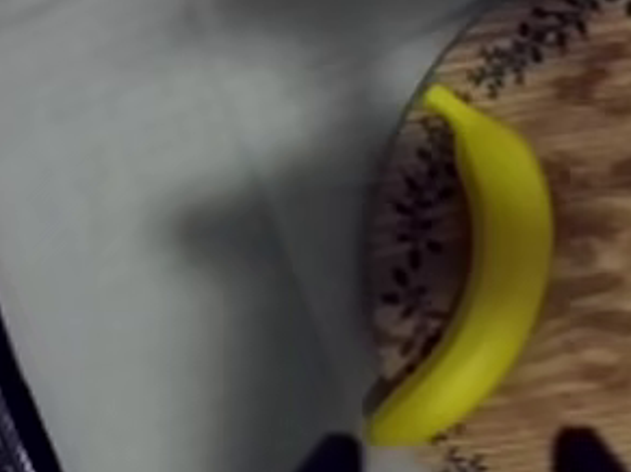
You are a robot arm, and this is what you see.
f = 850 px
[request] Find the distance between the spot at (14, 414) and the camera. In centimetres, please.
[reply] roughly 38.4 cm
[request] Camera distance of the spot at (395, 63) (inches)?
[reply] roughly 14.2 in
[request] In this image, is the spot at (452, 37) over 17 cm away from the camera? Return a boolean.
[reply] true
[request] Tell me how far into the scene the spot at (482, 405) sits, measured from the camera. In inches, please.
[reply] roughly 13.9 in
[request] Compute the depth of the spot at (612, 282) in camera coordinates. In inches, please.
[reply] roughly 13.9 in
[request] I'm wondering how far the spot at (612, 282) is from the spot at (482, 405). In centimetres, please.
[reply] roughly 7.9 cm
